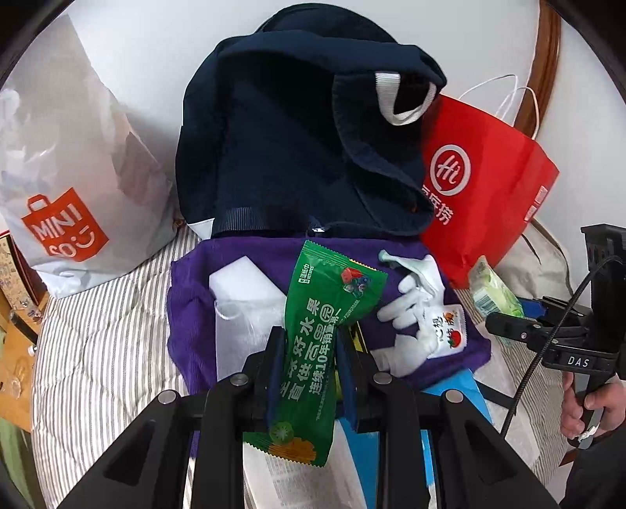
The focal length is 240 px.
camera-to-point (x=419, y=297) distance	27.4cm.
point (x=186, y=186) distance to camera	26.9cm.
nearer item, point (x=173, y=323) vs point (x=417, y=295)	Point (x=173, y=323).
